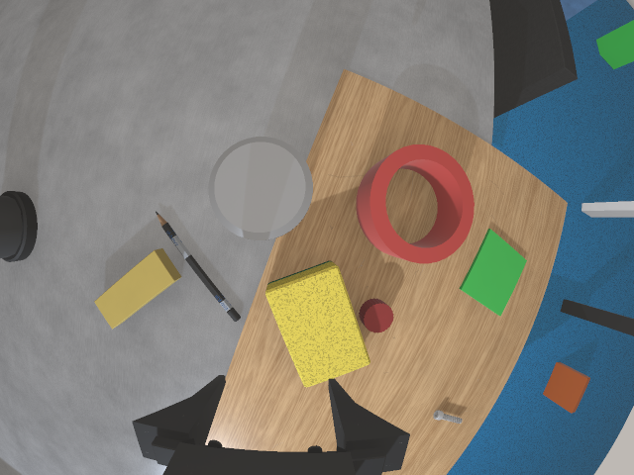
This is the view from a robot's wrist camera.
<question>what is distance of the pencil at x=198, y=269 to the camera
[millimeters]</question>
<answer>Its depth is about 262 mm.</answer>
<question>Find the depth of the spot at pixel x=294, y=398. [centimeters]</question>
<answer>The camera is 28.4 cm from the spot at pixel x=294, y=398.</answer>
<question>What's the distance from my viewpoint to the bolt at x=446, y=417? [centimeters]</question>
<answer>29.8 cm from the camera.</answer>
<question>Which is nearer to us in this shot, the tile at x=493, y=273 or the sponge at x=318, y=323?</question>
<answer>The sponge is closer to the camera.</answer>
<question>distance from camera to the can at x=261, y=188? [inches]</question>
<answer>I'd say 5.5 in.</answer>
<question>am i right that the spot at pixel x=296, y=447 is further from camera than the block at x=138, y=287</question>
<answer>Yes.</answer>
